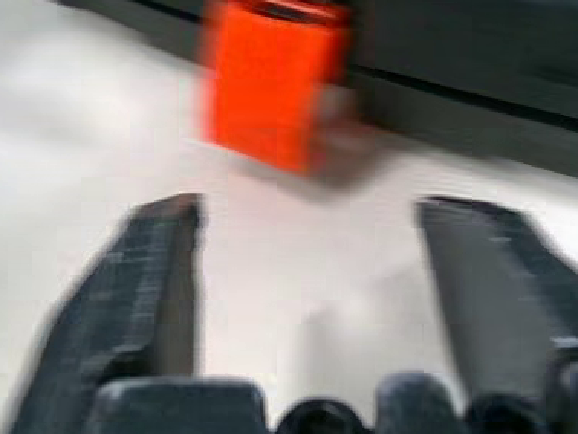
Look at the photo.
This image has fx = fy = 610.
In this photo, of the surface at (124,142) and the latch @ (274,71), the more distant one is the surface at (124,142).
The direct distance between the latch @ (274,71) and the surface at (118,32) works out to 8.1 cm.
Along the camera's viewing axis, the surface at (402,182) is 15.6 cm out.
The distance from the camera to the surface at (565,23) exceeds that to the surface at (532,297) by 4.1 cm.
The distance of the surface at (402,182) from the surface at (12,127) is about 10.8 cm.
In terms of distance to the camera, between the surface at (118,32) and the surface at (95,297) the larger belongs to the surface at (118,32).
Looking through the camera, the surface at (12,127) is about 16.6 cm away.
